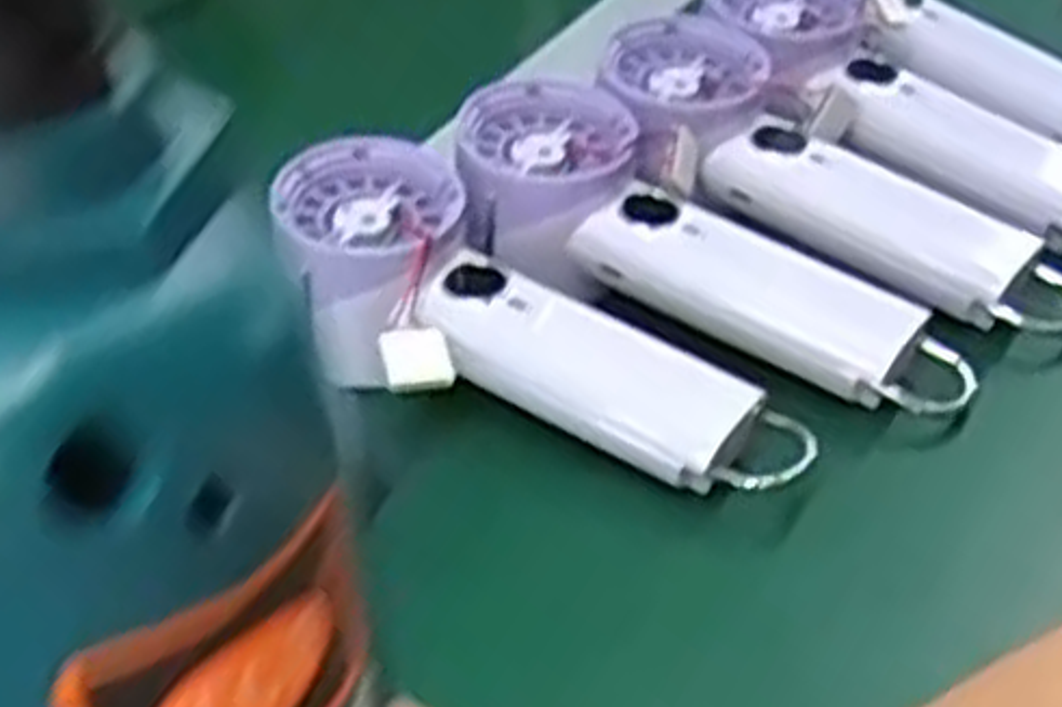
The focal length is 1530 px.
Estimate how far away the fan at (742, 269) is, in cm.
51.7
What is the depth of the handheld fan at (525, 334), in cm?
48.9
